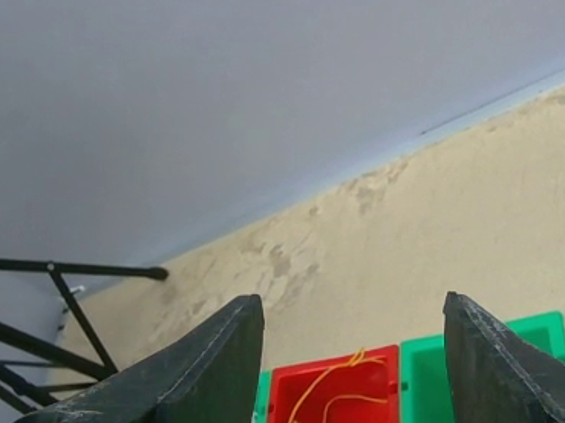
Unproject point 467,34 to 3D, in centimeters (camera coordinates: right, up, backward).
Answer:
(18.2, 17.4, -58.2)

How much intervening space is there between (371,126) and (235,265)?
23.4 centimetres

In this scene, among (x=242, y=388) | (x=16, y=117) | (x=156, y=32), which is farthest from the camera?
(x=16, y=117)

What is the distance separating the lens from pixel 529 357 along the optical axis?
0.308 feet

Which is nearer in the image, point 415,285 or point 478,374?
point 478,374

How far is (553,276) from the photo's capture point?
0.471m

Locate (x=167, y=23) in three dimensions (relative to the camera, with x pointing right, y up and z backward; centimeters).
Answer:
(-11.0, 18.2, -60.8)

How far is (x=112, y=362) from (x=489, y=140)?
0.506 meters

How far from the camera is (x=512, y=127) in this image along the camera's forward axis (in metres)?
0.583

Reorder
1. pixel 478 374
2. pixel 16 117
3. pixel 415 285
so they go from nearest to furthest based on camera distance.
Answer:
1. pixel 478 374
2. pixel 415 285
3. pixel 16 117

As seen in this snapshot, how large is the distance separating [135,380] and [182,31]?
564 mm

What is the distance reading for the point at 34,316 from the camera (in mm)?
963

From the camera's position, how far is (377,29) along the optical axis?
1.936 ft

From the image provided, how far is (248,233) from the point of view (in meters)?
0.758

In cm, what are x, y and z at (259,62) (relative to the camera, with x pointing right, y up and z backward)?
(-2.2, 15.3, -63.2)

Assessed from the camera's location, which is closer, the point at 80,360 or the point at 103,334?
the point at 80,360

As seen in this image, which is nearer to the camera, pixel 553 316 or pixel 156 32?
pixel 553 316

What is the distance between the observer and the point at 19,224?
2.848 ft

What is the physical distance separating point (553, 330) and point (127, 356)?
560 millimetres

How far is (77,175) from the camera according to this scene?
0.784m

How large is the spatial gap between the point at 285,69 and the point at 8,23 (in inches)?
10.68

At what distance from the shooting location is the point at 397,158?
663 mm

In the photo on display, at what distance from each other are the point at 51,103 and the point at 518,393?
0.695 metres
